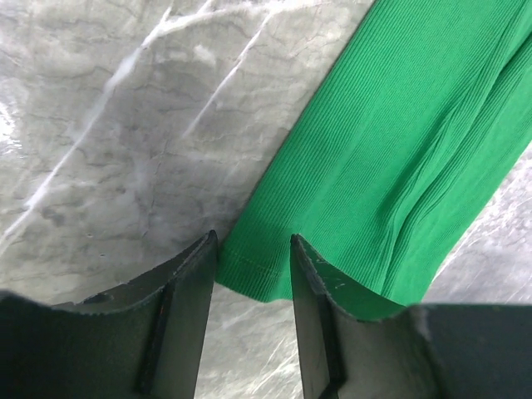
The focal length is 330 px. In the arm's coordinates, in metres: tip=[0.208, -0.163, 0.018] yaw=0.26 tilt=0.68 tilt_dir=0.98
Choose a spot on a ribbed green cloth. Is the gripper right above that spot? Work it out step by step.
Ribbed green cloth: pixel (414, 129)
Where the gripper would land: (243, 232)
Error right in the picture: about 0.107 m
Error up in the picture: about 0.038 m
Picture right, in the arm's axes = (cos(yaw), sin(yaw)) = (cos(0.26), sin(0.26)) = (0.966, 0.257)
Picture up, in the arm's axes = (-sin(yaw), cos(yaw)) = (-0.257, 0.966)
Move = error right * picture right + error up * picture up = 0.107 * (0.966, 0.257) + 0.038 * (-0.257, 0.966) = (0.094, 0.064) m
New position = tip + move = (0.208, -0.163) + (0.094, 0.064) = (0.302, -0.099) m
Length of the move = sqrt(0.094^2 + 0.064^2) = 0.114 m
Lined up (within 0.02 m)? 0.114 >= 0.02, so no
